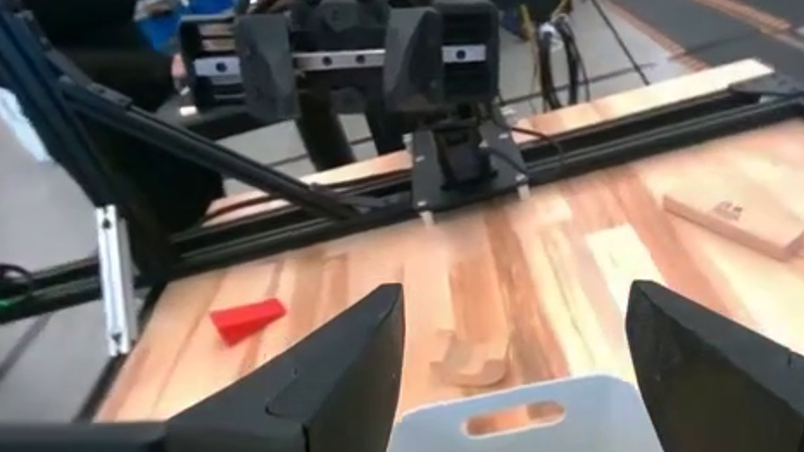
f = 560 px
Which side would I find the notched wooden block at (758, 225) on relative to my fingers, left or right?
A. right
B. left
A
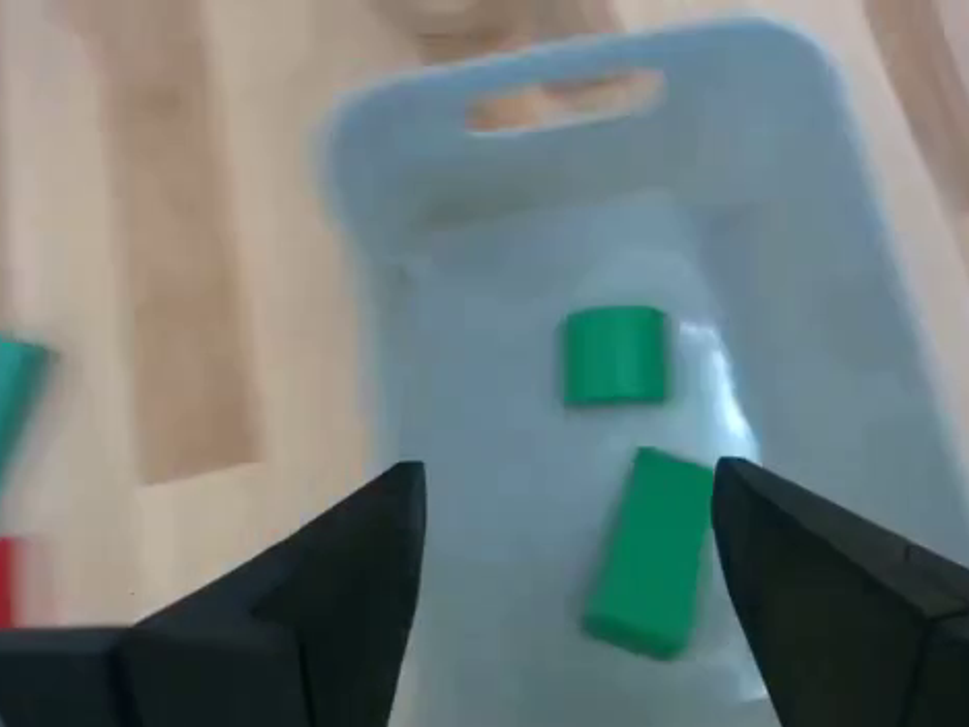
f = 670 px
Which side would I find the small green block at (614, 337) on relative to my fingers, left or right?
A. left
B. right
B
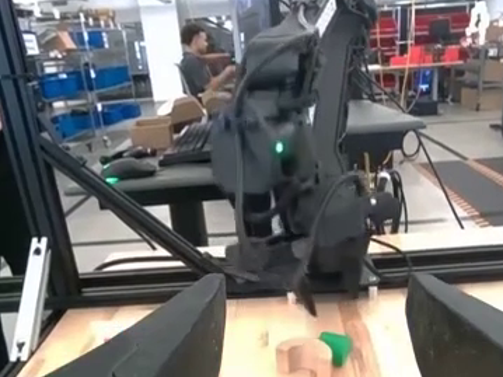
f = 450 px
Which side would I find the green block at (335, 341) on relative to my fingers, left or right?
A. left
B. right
B
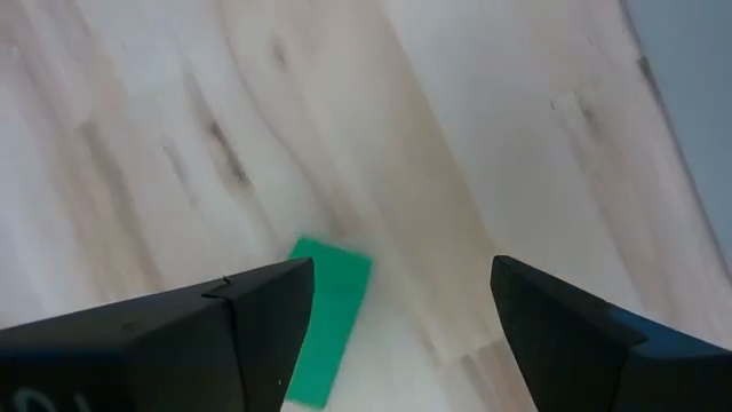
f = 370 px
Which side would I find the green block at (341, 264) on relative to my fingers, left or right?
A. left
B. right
A
